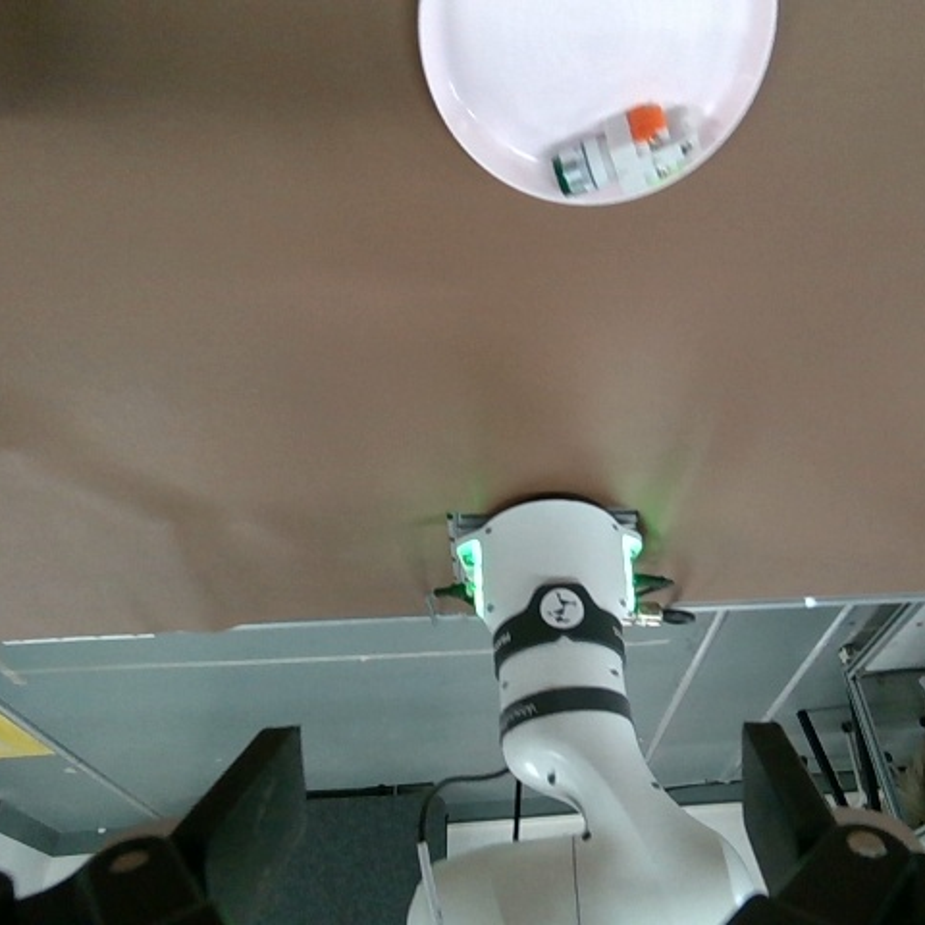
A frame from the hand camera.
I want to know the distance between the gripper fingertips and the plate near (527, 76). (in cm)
approx 36.8 cm

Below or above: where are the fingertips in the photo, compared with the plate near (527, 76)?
below

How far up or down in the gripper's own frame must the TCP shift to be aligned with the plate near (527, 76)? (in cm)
24.4 cm up

